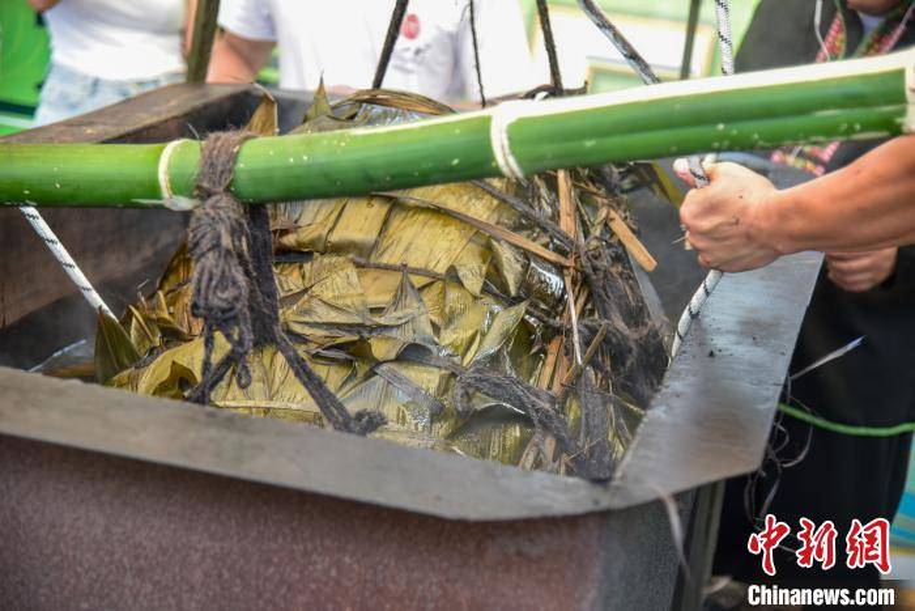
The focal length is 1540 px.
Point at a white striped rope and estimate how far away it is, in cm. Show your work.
Pixel: (64, 258)
Endpoints: (24, 206), (111, 317)
Span in pixels = √((111 - 24)² + (317 - 206)²) = 141 px
Actual span ≈ 15.4 cm
Distance = focal length · actual span / span in pixels = 1540 · 15.4 / 141 = 168.2 cm
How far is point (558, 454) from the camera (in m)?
1.59
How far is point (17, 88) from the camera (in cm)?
348.0
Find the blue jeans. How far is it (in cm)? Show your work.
Pixel: (86, 93)
Endpoints: (39, 101), (182, 77)
Span in pixels = √((182 - 39)² + (101 - 77)²) = 145 px
Actual span ≈ 25.5 cm
Distance = focal length · actual span / span in pixels = 1540 · 25.5 / 145 = 270.8 cm
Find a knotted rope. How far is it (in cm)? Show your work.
Pixel: (243, 287)
Endpoints: (204, 143), (335, 428)
Span in pixels = √((335 - 204)² + (428 - 143)²) = 314 px
Actual span ≈ 28.9 cm
Distance = focal length · actual span / span in pixels = 1540 · 28.9 / 314 = 141.7 cm
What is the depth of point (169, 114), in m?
2.13
